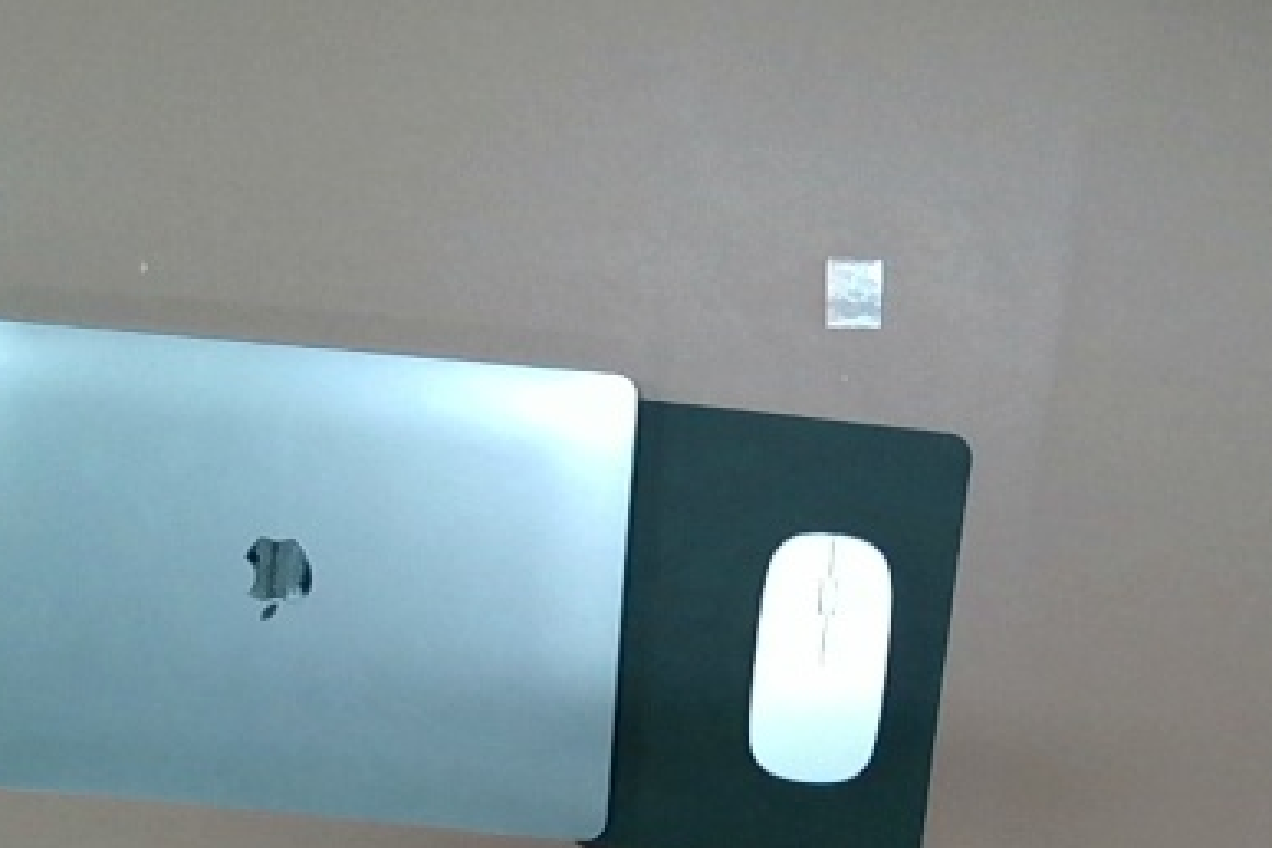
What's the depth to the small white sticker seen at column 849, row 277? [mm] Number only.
558
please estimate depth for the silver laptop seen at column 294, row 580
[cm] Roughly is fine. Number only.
57
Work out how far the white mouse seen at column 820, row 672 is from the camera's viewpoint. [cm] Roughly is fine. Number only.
58
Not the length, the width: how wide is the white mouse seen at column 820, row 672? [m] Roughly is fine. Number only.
0.06
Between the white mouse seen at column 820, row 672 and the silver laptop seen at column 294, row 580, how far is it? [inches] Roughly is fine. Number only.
9
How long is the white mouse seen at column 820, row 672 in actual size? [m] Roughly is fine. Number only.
0.11
